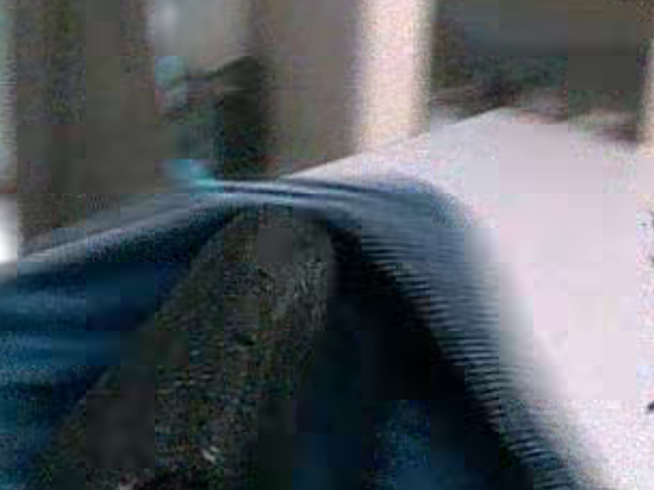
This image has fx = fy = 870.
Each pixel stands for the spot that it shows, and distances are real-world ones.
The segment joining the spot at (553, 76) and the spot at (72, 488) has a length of 86.2 cm.
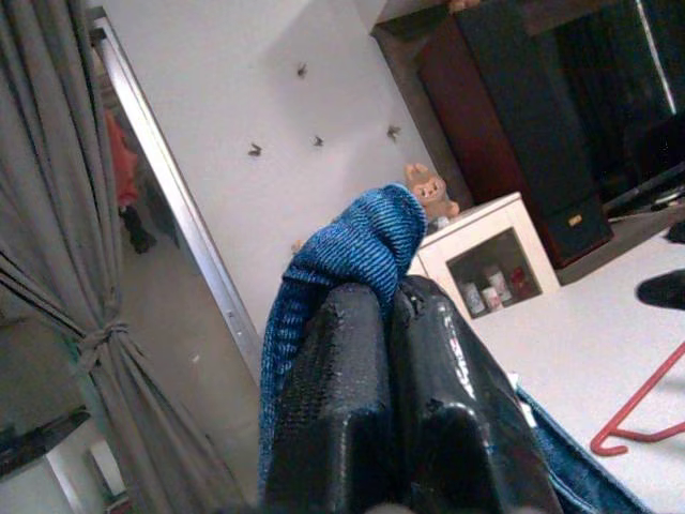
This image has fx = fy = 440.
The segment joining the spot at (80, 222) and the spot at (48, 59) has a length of 46.1 cm.
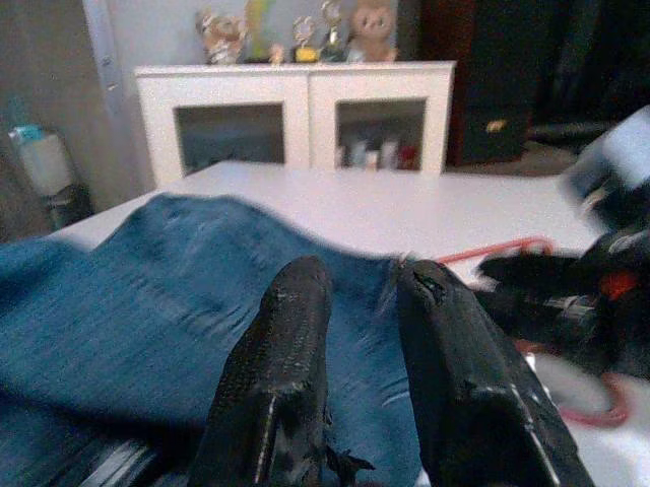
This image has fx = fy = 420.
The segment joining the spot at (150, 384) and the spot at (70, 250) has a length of 5.2 cm.
